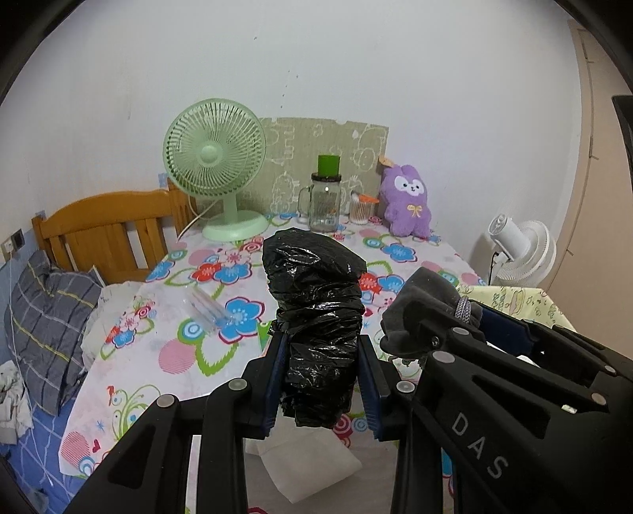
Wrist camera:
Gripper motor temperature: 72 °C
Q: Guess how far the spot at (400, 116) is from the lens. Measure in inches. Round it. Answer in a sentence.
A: The distance from the camera to the spot at (400, 116) is 22 inches.
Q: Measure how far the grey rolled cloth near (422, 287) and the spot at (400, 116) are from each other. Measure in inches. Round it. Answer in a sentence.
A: The distance from the grey rolled cloth near (422, 287) to the spot at (400, 116) is 26 inches.
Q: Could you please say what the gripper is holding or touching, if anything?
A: The gripper has a bundle of shiny black plastic, which looks like a rolled-up bag, between its jaws.
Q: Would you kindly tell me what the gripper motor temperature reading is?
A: The gripper motor temperature reads 72 °C.
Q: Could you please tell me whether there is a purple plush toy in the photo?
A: Yes, there is.
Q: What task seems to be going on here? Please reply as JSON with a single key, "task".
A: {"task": "picking up or moving a black plastic bundle at a table"}
